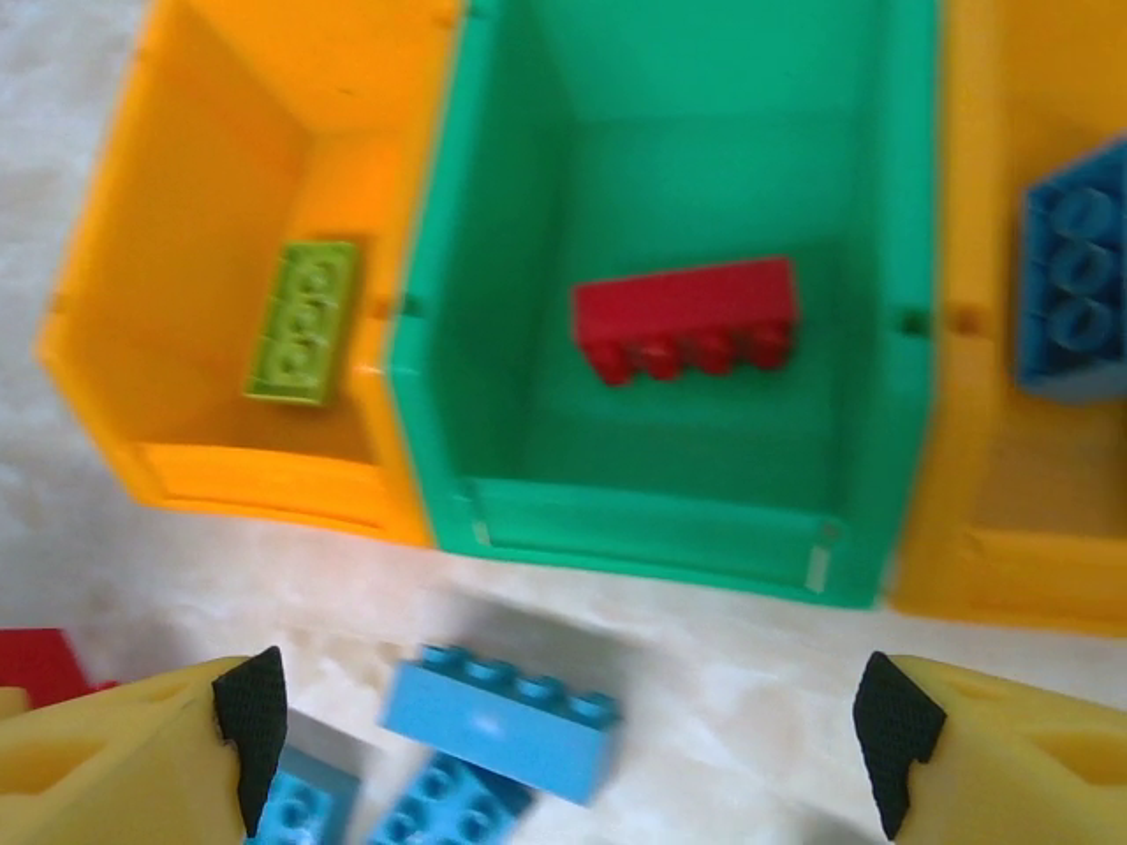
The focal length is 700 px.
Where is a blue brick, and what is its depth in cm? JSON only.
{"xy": [1075, 264], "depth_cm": 18.0}
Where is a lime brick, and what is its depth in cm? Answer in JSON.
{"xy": [303, 321], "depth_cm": 26.9}
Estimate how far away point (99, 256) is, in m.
0.218
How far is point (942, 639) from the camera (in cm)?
19.1
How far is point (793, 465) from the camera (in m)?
0.210
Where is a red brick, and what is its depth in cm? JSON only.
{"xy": [687, 317], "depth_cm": 19.8}
